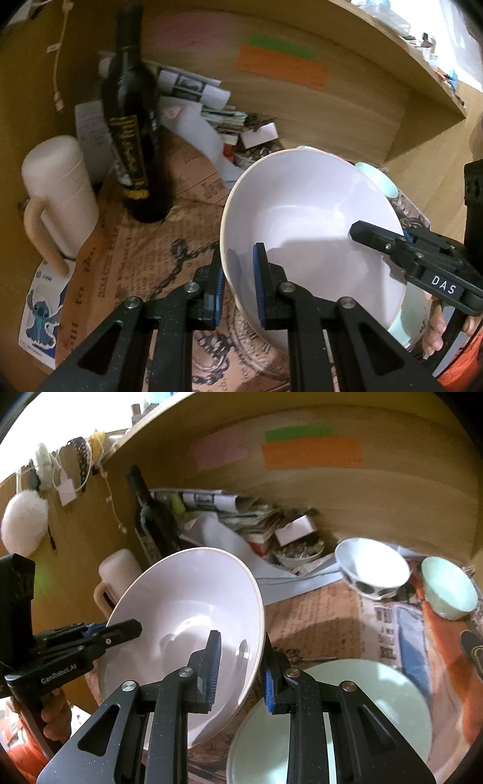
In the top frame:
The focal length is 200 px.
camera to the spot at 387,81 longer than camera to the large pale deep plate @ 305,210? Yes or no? yes
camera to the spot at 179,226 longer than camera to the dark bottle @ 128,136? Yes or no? yes
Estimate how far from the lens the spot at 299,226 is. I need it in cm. 17 cm
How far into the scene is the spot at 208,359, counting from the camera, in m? 0.13 m
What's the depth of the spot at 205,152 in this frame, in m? 0.29 m
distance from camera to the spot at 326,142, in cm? 48 cm
